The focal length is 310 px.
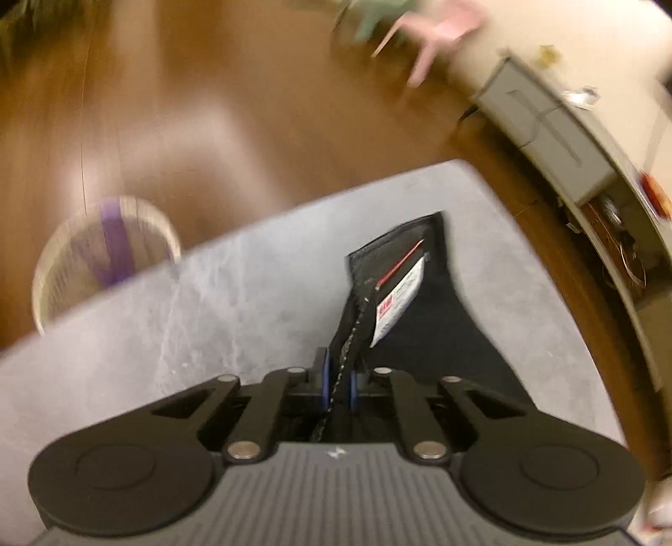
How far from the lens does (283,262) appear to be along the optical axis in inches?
10.29

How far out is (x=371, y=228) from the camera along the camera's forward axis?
0.296m

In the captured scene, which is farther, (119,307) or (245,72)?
(245,72)

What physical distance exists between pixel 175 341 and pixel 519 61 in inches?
57.71

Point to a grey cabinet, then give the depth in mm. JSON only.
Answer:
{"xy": [555, 130], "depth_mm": 918}

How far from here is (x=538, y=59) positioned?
994 mm

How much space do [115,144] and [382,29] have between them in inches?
68.41

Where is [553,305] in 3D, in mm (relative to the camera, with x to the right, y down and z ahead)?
(262, 20, 319)

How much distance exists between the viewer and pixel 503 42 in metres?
1.113

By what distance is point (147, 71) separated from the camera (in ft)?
3.220

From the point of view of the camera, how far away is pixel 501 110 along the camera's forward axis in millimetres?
1085

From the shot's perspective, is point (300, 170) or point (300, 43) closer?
point (300, 170)

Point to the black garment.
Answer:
(446, 319)

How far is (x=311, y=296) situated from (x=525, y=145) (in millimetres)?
1311

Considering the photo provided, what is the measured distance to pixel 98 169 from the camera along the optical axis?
0.756 meters

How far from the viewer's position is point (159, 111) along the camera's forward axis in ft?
2.932

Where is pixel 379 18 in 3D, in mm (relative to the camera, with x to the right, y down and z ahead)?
(265, -1653, 1397)

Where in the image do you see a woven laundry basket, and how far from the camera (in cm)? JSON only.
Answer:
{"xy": [100, 261], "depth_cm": 47.0}

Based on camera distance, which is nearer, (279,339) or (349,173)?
(279,339)

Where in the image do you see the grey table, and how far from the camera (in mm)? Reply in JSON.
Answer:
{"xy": [167, 335], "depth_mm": 214}

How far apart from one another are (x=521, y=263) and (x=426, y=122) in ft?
3.639
